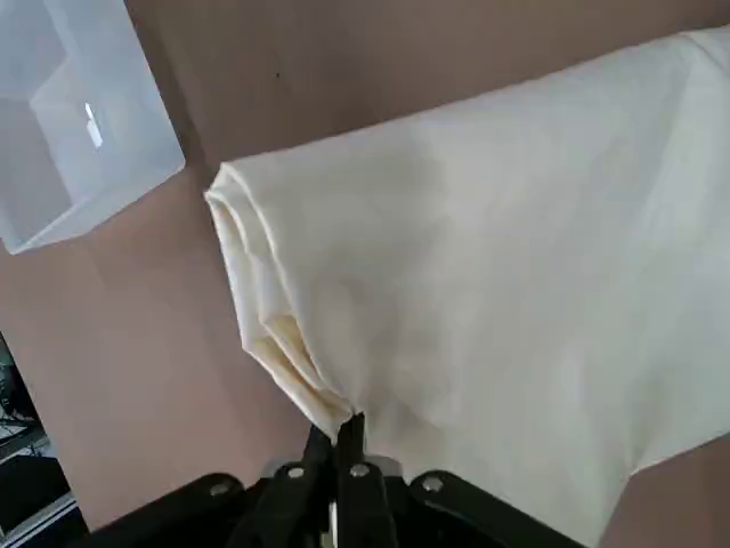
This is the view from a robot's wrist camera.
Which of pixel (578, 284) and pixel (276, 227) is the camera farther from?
My answer is pixel (578, 284).
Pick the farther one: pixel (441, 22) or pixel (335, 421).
Pixel (441, 22) is further.
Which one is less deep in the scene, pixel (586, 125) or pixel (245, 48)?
The nearer one is pixel (586, 125).
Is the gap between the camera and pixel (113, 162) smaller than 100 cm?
Yes
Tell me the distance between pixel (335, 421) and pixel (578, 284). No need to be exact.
~14 cm
